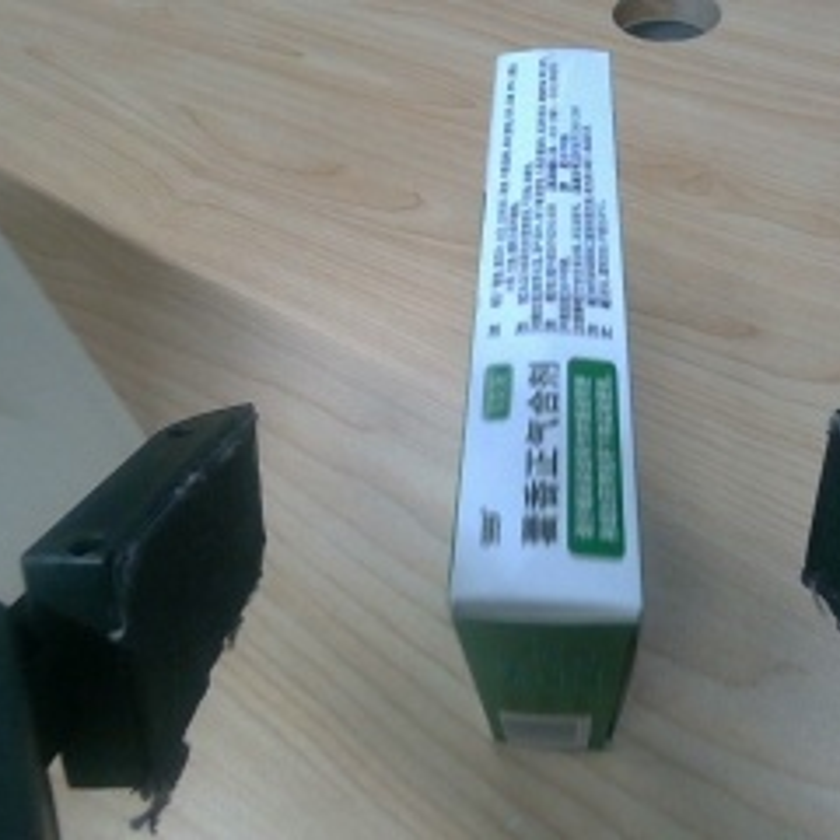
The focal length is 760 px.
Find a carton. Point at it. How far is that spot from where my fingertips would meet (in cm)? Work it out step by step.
Where the fingertips would meet: pixel (521, 463), depth ≈ 11.2 cm
Carton: pixel (554, 351), depth ≈ 13.0 cm
Ahead = object depth − fingertip depth = 13.0 − 11.2 = 1.8 cm
Right of the fingertips ≈ 0.7 cm
Down from the fingertips ≈ -1.8 cm
Total distance = √(ahead² + right² + down²) = √(1.8² + 0.7² + (-1.8)²) = 2.6 cm
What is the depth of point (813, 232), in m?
0.268
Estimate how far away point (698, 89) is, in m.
0.320
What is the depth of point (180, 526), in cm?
7.5
